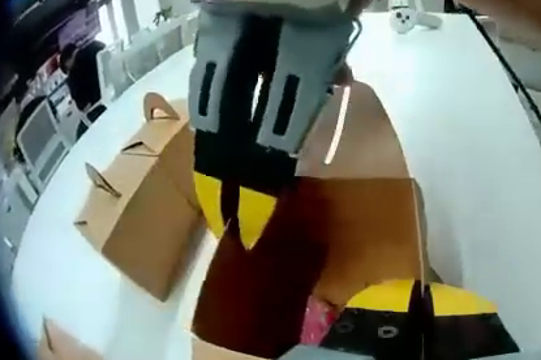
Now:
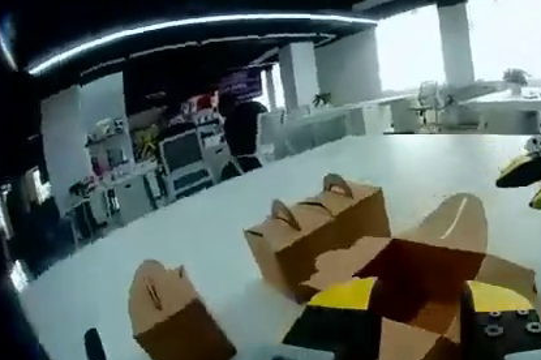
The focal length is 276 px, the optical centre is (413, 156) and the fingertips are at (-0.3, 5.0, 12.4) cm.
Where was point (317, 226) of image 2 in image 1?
[140, 179]
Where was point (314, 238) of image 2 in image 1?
[148, 201]
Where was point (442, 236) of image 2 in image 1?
[327, 159]
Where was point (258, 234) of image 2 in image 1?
[84, 222]
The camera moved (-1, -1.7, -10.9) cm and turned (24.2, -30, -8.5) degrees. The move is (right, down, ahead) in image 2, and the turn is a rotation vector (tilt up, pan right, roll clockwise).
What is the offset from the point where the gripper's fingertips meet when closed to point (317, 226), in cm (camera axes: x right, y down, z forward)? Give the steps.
In image 1: (140, 179)
Lens distortion: too large to triangulate
Estimated depth ≈ 31.6 cm
Right of the camera ≈ -11.7 cm
Down from the camera ≈ 8.5 cm
From the fingertips = (right, down, depth) - fingertips = (-11.7, 8.5, 31.6) - (-0.3, 5.0, 12.4) = (-11.4, 3.5, 19.2) cm
Would the fingertips close on that exact spot? no
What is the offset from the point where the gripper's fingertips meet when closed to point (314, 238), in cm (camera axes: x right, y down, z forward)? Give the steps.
In image 1: (148, 201)
Lens distortion: too large to triangulate
Estimated depth ≈ 31.3 cm
Right of the camera ≈ -12.1 cm
Down from the camera ≈ 9.9 cm
From the fingertips = (right, down, depth) - fingertips = (-12.1, 9.9, 31.3) - (-0.3, 5.0, 12.4) = (-11.8, 4.9, 18.9) cm
Would the fingertips close on that exact spot? no
